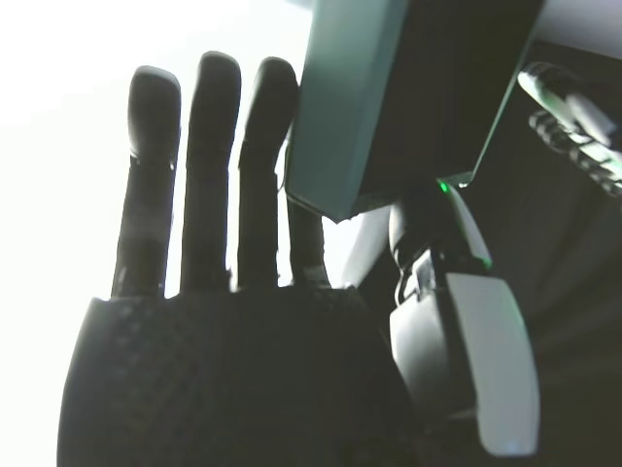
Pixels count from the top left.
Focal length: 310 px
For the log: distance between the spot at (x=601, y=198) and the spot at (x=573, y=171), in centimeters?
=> 7.0 centimeters or so.
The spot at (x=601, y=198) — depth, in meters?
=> Depth: 0.495 meters.
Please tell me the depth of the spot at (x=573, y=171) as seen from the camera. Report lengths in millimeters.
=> That's 490 millimeters.
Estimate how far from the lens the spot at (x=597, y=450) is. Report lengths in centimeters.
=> I'd say 70.8 centimeters.
